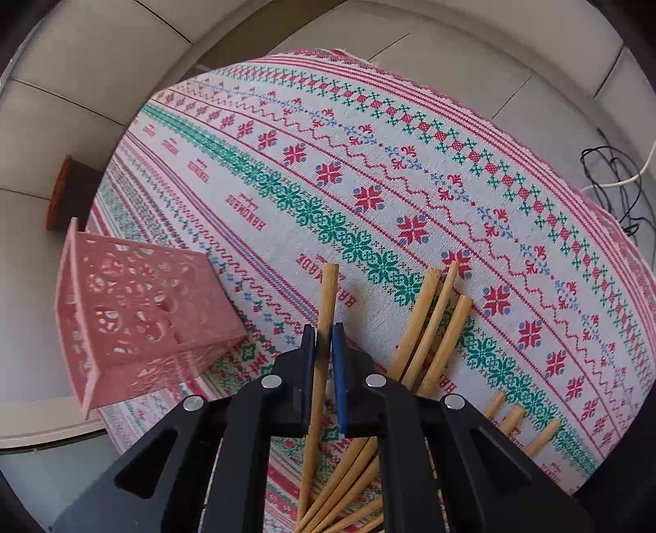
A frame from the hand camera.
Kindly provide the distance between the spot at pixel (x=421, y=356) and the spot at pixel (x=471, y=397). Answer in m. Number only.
0.040
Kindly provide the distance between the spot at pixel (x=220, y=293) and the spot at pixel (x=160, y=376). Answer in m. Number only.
0.066
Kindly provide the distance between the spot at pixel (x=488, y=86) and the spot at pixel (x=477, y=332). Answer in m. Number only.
0.527
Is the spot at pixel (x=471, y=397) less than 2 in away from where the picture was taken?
nope
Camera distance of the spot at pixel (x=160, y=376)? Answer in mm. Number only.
103
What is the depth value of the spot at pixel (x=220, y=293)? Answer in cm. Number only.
15.2
